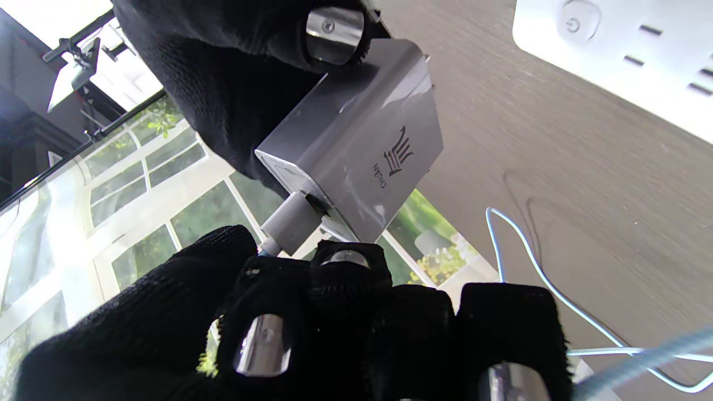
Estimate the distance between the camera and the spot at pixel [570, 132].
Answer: 195 mm
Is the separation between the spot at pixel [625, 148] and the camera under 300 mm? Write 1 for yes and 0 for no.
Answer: 1
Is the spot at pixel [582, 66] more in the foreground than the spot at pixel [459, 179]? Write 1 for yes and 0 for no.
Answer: 1
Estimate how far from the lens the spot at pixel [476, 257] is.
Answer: 478 mm
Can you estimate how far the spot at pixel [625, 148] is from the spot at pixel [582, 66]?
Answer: 73 mm
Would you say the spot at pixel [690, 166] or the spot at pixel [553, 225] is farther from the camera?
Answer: the spot at pixel [553, 225]
